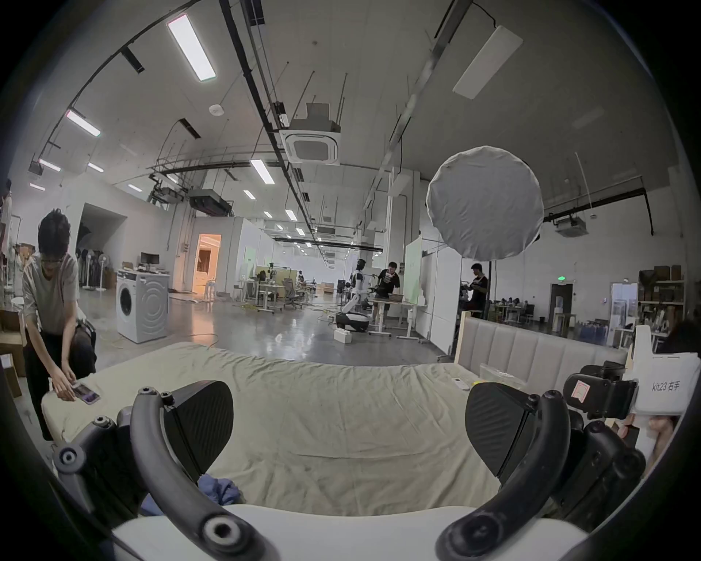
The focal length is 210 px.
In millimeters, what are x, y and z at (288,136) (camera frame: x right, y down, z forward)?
(-999, -2345, 2740)

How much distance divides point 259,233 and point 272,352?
6101 millimetres

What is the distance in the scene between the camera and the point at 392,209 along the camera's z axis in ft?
20.751

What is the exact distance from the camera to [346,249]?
771.7 cm

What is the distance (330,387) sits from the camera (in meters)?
0.907

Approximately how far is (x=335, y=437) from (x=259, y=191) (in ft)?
27.147

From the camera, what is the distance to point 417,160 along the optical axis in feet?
18.326

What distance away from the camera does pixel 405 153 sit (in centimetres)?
535.6

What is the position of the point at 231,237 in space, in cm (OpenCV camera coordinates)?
(-417.1, -151.6, 639.9)

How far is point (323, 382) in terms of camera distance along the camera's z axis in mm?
960

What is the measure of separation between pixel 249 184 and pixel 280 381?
7946mm

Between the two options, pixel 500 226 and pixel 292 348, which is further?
pixel 292 348

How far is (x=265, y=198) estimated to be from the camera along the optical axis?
716.8 cm

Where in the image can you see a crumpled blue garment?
(220, 488)

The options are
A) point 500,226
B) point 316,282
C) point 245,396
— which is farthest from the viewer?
point 316,282

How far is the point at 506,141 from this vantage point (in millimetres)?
3711

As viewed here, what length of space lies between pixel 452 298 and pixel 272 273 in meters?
5.597

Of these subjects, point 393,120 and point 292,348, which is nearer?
point 292,348
